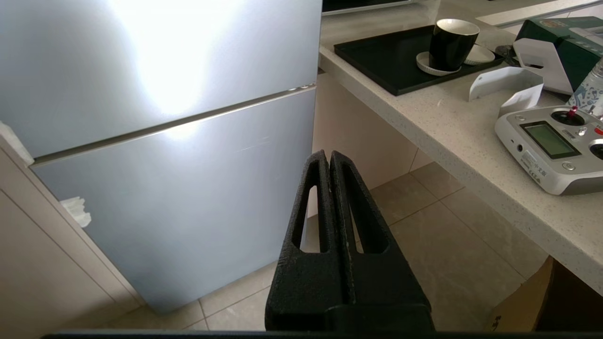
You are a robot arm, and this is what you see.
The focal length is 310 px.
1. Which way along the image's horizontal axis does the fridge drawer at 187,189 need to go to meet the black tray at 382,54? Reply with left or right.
right
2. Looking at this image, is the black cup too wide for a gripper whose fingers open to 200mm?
no
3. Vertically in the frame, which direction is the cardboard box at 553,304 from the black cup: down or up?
down
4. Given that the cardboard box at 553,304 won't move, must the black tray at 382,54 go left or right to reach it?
right
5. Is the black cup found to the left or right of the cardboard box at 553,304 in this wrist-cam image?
left
